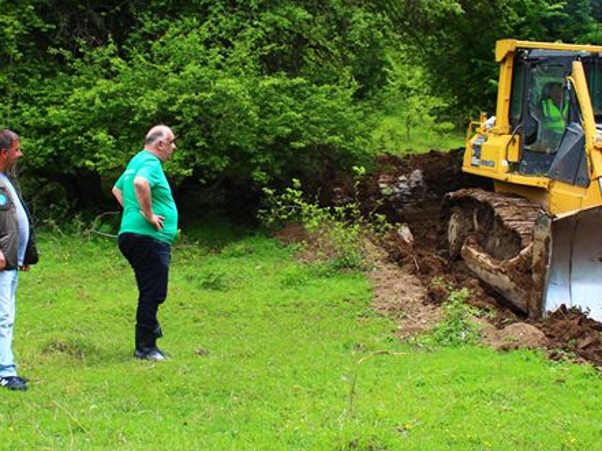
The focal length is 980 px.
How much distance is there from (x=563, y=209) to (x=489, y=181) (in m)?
2.80

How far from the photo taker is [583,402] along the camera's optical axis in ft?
22.0

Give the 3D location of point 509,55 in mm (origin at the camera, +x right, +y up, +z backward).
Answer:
(2768, 2266, -13148)

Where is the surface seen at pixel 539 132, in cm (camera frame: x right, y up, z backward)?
(302, 118, -1254)

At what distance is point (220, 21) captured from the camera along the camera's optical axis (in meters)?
15.1

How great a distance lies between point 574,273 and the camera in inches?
375

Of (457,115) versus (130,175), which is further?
(457,115)

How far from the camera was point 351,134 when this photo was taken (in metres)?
15.2

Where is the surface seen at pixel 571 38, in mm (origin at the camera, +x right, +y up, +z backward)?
(4967, 3442, -18255)

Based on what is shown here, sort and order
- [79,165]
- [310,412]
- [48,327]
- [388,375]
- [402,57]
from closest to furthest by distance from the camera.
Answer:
[310,412] < [388,375] < [48,327] < [79,165] < [402,57]

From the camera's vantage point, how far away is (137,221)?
7.58 metres

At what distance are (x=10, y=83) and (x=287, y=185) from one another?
15.3 feet

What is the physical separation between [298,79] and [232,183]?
2274mm

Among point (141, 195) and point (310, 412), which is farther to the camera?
point (141, 195)

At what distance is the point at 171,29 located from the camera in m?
14.8

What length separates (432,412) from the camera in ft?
20.5

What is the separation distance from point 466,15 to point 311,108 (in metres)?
5.12

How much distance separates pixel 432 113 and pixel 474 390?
49.6 ft

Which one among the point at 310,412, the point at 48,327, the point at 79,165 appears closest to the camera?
the point at 310,412

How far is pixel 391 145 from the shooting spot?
22.5 meters

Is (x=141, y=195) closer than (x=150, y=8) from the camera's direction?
Yes

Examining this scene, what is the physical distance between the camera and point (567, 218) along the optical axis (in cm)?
920

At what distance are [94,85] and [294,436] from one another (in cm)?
980
